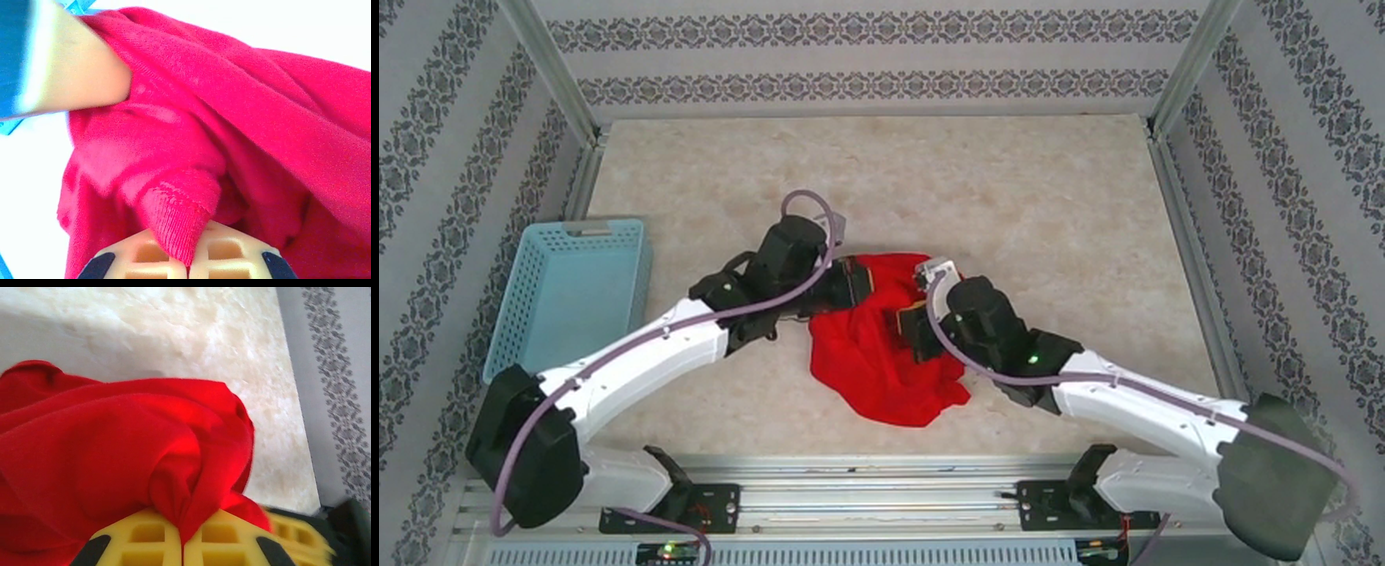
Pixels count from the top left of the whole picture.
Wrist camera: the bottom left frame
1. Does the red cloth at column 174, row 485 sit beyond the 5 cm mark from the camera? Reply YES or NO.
YES
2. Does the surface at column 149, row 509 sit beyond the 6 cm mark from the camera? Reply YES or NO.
YES
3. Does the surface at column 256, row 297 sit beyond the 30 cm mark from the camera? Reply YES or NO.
YES
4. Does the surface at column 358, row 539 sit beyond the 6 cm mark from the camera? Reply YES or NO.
YES
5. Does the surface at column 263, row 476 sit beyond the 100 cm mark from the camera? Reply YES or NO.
NO
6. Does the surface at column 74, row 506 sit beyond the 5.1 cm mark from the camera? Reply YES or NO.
YES
